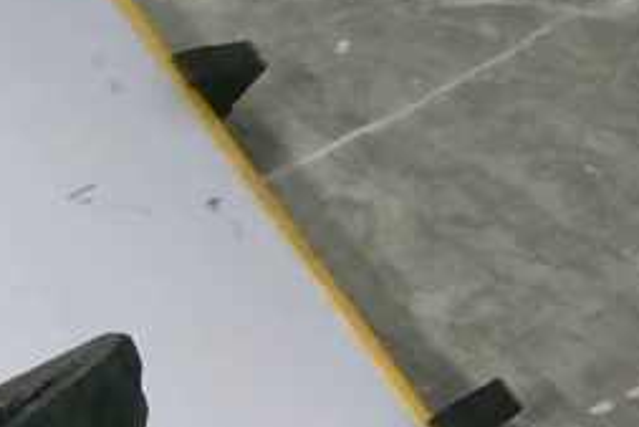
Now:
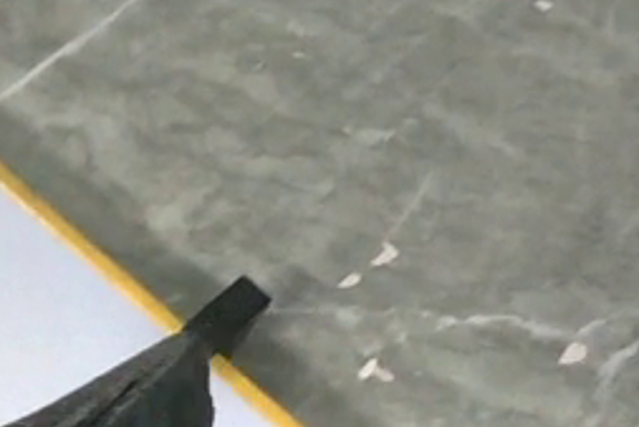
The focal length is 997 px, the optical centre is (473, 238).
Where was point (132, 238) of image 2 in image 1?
[394, 319]
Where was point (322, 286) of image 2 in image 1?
[571, 407]
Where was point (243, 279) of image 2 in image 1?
[496, 382]
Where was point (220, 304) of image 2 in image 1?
[471, 404]
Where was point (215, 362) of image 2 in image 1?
out of view
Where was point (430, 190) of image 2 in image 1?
out of view
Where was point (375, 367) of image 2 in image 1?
out of view
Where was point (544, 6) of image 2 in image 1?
out of view
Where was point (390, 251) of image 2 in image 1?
out of view
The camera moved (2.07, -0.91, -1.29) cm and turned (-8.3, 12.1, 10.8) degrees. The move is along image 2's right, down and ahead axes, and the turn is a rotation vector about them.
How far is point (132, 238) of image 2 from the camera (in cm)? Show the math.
Match in image 1: (394, 319)
Lens distortion: small
With the camera's turn undone = (394, 319) rotated by (8.3, -12.1, -10.8) degrees = (180, 209)
Disparity in x = 180 - 132 = 48 px
Pixels from centre = 180 - 473 = -293 px
Depth = (focal length * move right - pixels from centre * move ahead) / disparity = (997 * 2.07 - (-293) * (-1.29)) / 48 = (2063.79 - 377.97) / 48 = 1685.82 / 48 = 35.1 cm
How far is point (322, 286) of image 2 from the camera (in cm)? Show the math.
Match in image 1: (571, 407)
Lens distortion: small
With the camera's turn undone = (571, 407) rotated by (8.3, -12.1, -10.8) degrees = (377, 260)
Disparity in x = 377 - 322 = 55 px
Pixels from centre = 377 - 473 = -96 px
Depth = (focal length * move right - pixels from centre * move ahead) / disparity = (997 * 2.07 - (-96) * (-1.29)) / 55 = (2063.79 - 123.84) / 55 = 1939.95 / 55 = 35.3 cm
